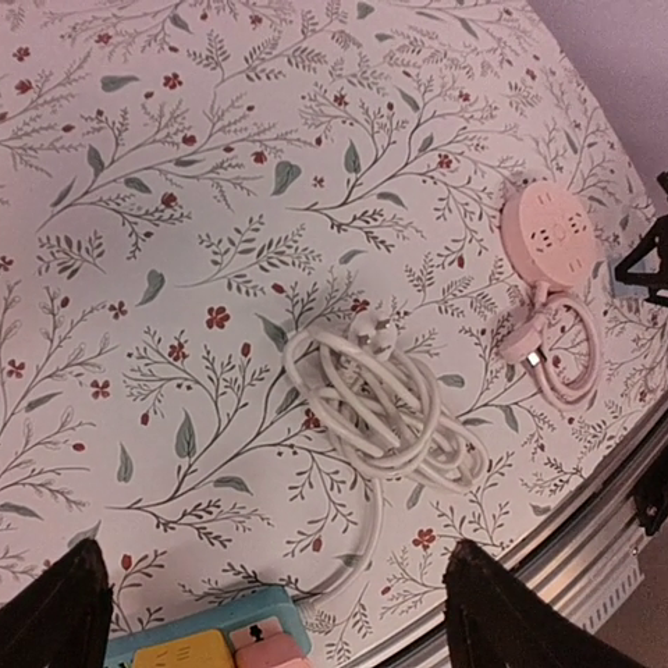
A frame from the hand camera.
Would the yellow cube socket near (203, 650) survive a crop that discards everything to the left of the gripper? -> no
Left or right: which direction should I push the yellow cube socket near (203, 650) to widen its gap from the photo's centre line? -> left
